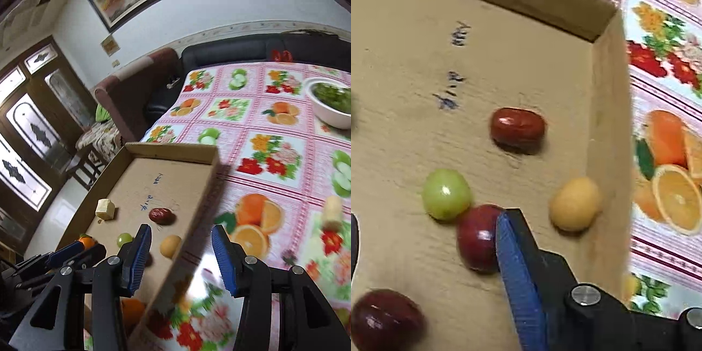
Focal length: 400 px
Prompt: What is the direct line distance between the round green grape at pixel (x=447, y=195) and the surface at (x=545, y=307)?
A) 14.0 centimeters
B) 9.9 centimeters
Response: B

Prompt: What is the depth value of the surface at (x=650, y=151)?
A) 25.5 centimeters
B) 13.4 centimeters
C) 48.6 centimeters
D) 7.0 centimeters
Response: A

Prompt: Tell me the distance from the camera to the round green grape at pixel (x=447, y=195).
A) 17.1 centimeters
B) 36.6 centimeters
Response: A

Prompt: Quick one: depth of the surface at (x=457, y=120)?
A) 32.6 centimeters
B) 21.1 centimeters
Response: B

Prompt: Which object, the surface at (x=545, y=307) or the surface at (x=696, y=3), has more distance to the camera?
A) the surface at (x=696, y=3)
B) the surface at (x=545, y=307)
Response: A

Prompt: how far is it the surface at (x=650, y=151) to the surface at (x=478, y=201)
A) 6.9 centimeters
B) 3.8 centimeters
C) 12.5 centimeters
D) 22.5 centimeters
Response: C

